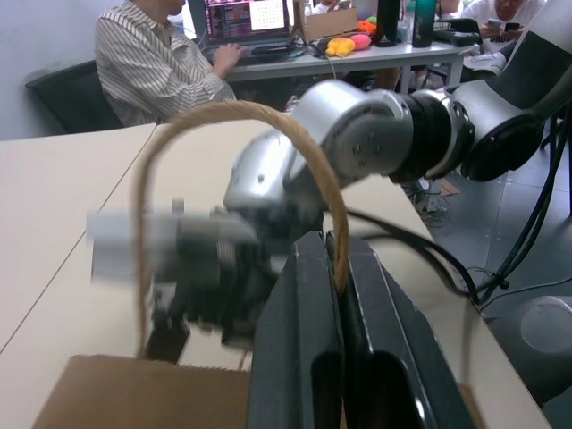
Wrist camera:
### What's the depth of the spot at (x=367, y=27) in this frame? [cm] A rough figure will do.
Roughly 121 cm.

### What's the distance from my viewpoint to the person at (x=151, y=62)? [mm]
Roughly 965 mm.

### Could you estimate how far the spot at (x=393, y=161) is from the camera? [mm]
Roughly 246 mm.

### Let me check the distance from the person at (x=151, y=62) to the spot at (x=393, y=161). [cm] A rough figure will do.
Roughly 93 cm.

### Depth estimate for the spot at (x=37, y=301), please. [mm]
Roughly 349 mm.

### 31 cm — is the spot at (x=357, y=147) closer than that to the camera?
Yes.

